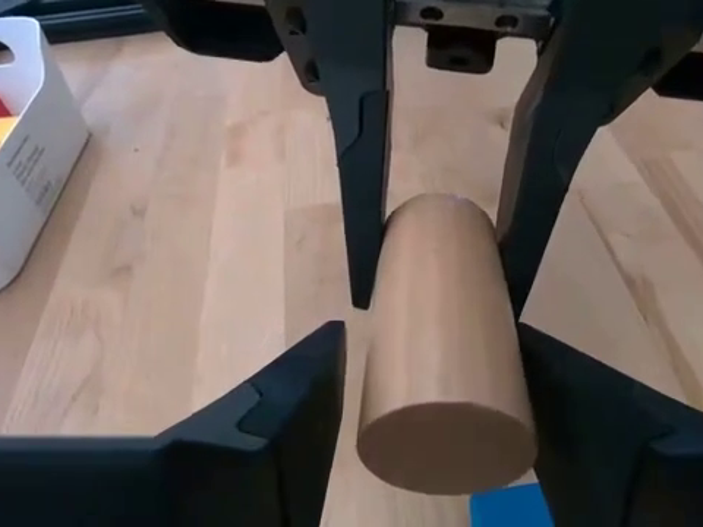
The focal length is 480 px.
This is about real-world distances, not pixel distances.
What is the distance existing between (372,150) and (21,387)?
246mm

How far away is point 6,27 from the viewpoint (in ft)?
1.15

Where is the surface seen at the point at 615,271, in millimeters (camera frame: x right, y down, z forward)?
(148, 5, 256)

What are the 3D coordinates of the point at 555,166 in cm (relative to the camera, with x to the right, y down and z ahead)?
(4.7, -2.2, 10.5)

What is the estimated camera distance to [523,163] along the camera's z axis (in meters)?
0.11

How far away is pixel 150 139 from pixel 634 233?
0.35 m

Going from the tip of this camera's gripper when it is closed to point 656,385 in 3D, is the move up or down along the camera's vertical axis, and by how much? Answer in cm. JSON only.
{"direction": "down", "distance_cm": 3.8}

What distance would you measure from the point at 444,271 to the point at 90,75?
48.3cm

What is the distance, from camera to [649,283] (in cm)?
24.9

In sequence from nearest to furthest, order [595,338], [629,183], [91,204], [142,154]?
[595,338] → [629,183] → [91,204] → [142,154]

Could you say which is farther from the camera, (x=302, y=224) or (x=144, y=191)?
(x=144, y=191)

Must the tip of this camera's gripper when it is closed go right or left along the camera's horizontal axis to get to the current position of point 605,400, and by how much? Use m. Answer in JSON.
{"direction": "right", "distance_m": 0.019}

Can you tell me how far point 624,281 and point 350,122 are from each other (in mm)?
211

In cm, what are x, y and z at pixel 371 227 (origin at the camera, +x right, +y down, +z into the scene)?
(0.5, -0.8, 11.1)

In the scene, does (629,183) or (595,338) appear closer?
(595,338)

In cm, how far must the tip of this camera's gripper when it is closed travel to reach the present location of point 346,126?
5.5

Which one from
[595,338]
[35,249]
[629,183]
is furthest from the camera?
[35,249]

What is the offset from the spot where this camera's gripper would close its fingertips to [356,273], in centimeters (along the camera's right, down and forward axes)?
(-1.6, -1.8, 0.5)

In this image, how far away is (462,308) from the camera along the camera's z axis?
8.2cm

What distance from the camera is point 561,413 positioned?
3.03 inches

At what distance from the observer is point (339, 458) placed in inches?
8.36

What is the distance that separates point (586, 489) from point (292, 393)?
4.8 cm

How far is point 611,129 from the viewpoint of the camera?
0.33 m

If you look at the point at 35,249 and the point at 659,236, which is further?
the point at 35,249

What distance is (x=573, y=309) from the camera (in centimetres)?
24.4

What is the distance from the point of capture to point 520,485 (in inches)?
7.01

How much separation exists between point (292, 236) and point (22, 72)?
0.827 ft
